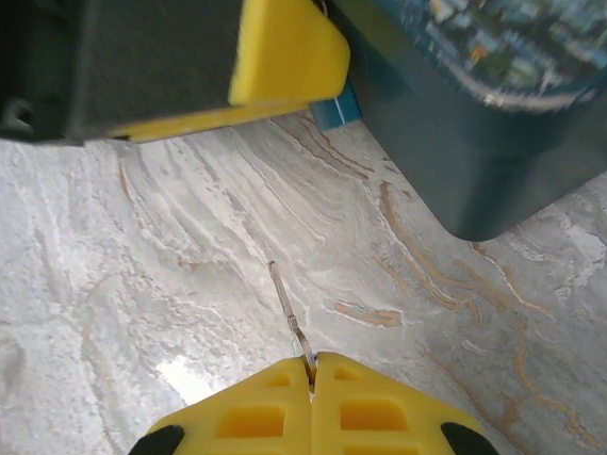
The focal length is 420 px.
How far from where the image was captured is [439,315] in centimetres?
14.1

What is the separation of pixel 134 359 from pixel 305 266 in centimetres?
8.4

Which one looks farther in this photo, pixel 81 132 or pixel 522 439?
pixel 522 439

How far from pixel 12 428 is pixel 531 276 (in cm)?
22.6

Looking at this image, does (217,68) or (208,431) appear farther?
(217,68)

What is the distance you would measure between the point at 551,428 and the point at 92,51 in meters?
0.15

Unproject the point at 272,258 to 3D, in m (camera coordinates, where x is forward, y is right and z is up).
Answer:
(0.168, -0.013, -0.012)

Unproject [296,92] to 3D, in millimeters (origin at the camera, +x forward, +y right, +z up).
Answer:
(105, -2, 34)

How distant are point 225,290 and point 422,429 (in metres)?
0.12

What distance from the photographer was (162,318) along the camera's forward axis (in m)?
0.18

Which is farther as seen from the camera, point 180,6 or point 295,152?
point 295,152

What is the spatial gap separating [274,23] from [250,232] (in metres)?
0.10

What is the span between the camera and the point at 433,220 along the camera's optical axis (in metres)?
0.15

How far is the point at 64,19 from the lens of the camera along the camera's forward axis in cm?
8.7

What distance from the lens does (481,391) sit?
130mm

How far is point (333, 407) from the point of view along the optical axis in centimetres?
7.0

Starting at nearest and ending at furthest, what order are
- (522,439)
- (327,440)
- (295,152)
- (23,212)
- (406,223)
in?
(327,440) < (522,439) < (406,223) < (295,152) < (23,212)

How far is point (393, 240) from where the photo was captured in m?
0.15

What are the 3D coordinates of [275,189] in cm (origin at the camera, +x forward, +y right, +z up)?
(17.6, -1.2, 1.6)

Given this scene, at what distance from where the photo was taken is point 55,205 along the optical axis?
22.0cm

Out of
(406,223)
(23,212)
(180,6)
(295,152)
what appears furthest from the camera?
(23,212)

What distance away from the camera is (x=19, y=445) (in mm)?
185

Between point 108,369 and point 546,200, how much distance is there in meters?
0.18
